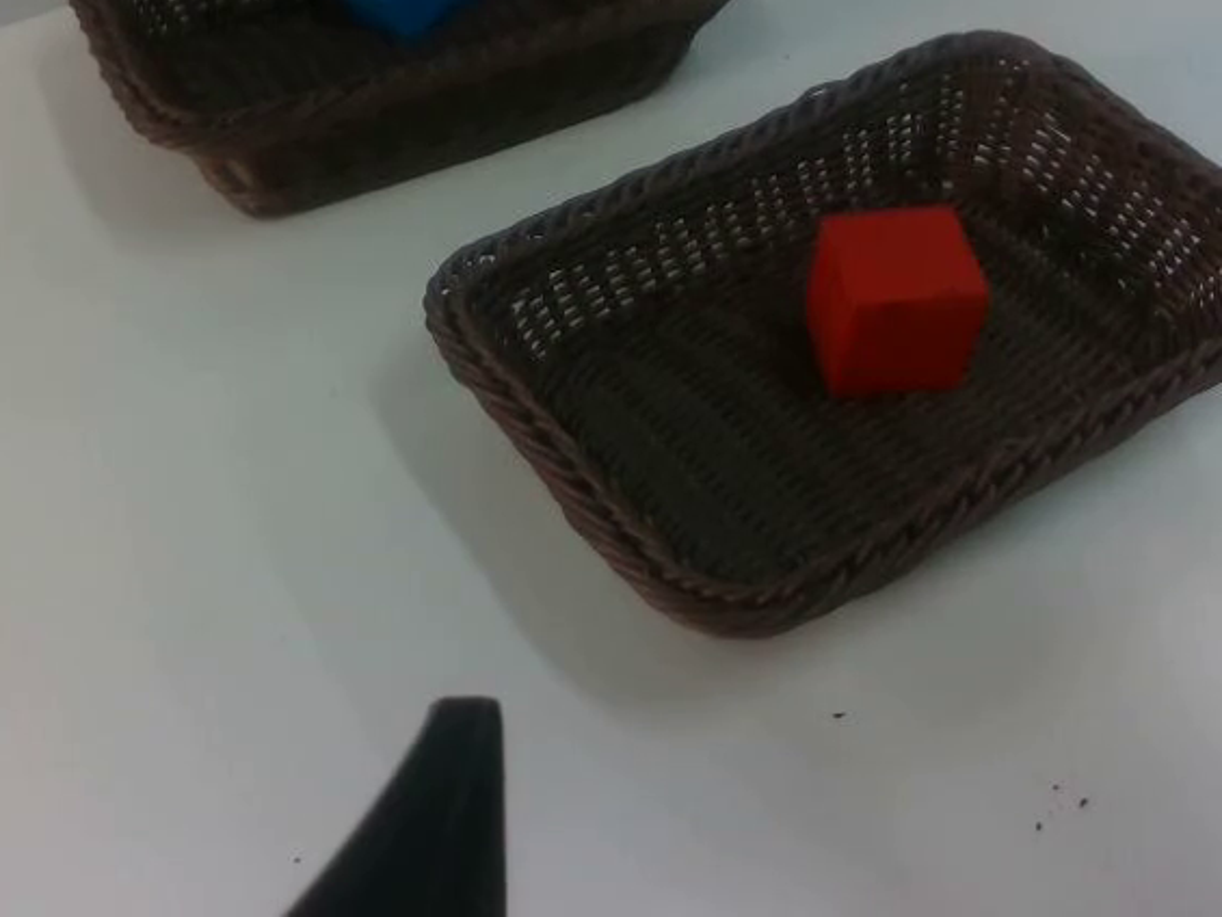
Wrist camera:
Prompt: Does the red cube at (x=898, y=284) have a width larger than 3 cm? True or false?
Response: True

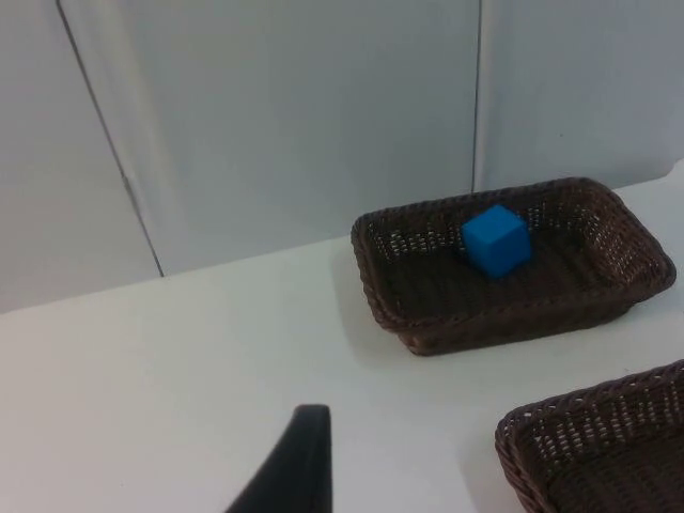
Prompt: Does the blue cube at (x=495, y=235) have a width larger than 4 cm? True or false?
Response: True

